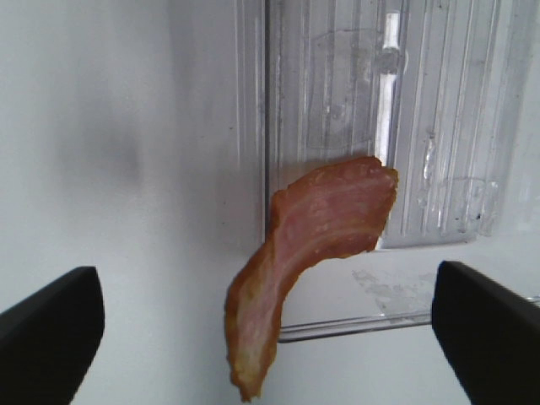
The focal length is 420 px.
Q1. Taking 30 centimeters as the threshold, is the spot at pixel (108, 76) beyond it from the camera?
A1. No

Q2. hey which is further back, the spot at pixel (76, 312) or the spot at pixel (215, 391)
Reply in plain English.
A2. Between the spot at pixel (76, 312) and the spot at pixel (215, 391), the one lying at greater depth is the spot at pixel (215, 391).

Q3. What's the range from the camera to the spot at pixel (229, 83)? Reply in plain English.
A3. The spot at pixel (229, 83) lies at roughly 17.3 centimeters from the camera.

